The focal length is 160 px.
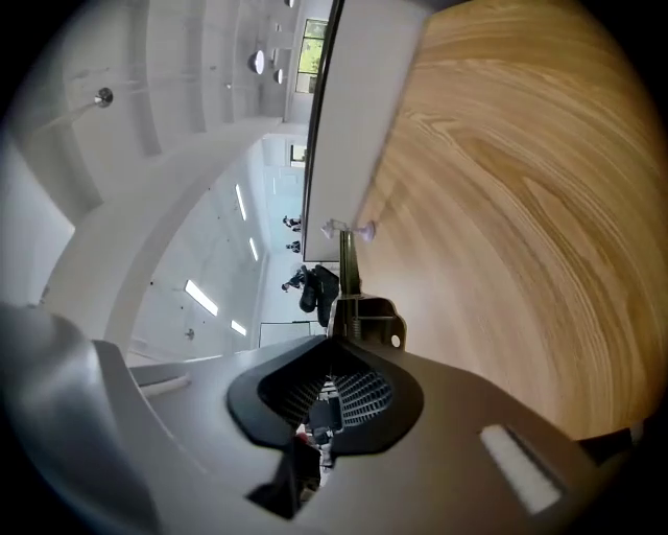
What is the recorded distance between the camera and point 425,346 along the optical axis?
0.306 m

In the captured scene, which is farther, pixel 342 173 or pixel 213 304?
pixel 213 304

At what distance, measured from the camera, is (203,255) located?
3.585 meters

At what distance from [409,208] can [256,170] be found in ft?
19.456

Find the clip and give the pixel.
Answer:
[360,313]

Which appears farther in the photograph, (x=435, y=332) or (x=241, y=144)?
(x=241, y=144)

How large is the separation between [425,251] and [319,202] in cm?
51.2

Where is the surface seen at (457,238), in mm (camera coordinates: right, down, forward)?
(229, -44, 244)

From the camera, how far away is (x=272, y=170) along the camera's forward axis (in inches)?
190.27

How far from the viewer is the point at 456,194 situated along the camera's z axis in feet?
0.782

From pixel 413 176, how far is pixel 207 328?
17.414 feet

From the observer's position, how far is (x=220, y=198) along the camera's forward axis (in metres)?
4.194

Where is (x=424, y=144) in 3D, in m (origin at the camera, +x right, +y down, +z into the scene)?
(0.224, -0.288, 0.301)

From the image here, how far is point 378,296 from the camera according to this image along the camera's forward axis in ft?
1.741

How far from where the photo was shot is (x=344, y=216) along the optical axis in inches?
30.22

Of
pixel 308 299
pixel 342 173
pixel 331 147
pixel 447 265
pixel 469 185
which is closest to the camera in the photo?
pixel 469 185

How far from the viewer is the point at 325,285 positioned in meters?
1.216

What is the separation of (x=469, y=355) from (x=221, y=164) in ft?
9.642
